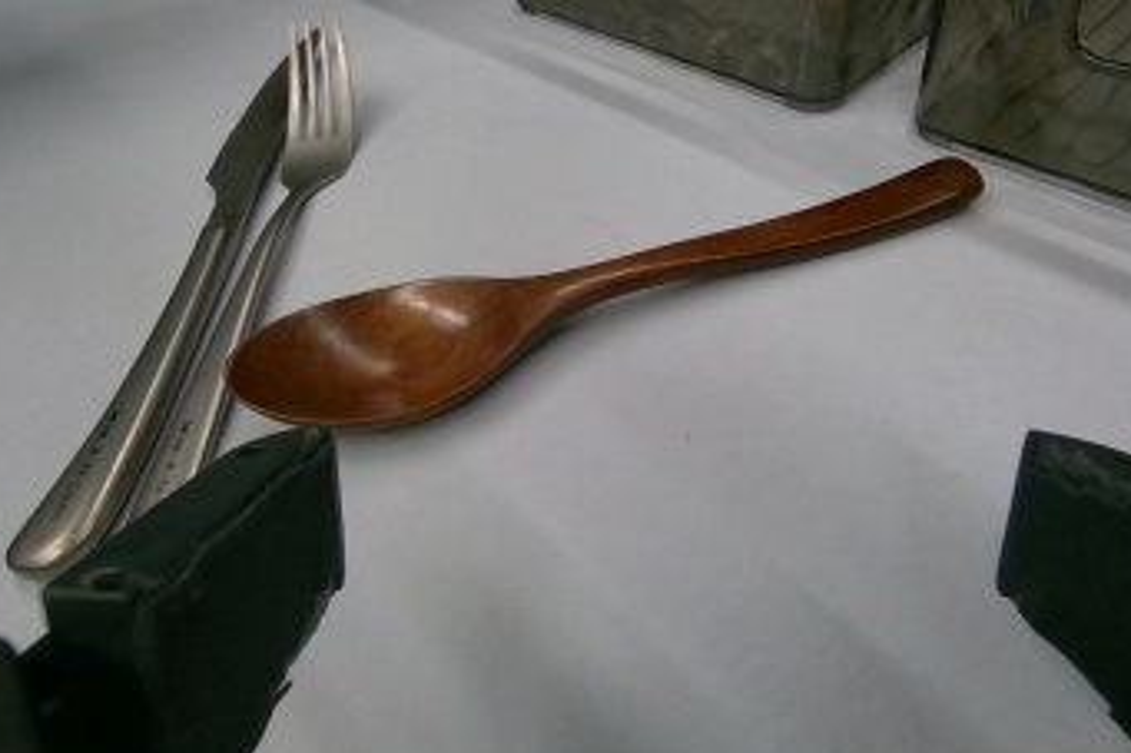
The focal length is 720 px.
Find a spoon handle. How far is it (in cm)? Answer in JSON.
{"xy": [930, 190], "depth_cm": 17.3}
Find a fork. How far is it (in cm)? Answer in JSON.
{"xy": [320, 137], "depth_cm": 23.8}
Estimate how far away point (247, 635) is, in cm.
6.6
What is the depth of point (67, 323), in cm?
20.3
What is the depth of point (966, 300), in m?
0.16
